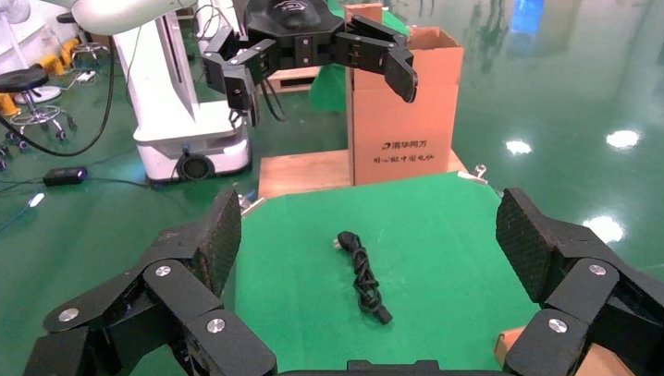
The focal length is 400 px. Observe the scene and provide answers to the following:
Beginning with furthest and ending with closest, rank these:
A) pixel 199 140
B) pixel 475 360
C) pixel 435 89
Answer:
pixel 199 140 → pixel 435 89 → pixel 475 360

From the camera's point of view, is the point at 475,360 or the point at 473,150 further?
the point at 473,150

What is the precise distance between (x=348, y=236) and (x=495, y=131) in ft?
6.352

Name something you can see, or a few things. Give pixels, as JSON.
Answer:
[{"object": "thick black power cord", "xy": [363, 277]}]

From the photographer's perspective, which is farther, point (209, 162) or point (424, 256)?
point (209, 162)

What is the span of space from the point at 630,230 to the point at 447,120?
975mm

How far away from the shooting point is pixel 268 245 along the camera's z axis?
0.820m

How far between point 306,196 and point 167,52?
1397mm

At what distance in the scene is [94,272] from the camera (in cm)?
177.1

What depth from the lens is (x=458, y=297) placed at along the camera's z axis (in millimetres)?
685

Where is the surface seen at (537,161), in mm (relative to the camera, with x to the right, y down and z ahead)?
(1114, -145, 2136)

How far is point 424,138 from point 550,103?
163.2 centimetres

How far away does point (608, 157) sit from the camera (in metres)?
2.131

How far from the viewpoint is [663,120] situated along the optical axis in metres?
2.413

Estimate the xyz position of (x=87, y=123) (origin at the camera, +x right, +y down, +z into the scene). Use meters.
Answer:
(-1.833, -0.486, 3.062)

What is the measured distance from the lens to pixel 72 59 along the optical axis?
4.150 metres

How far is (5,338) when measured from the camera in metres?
1.546

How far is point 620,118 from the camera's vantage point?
2456mm
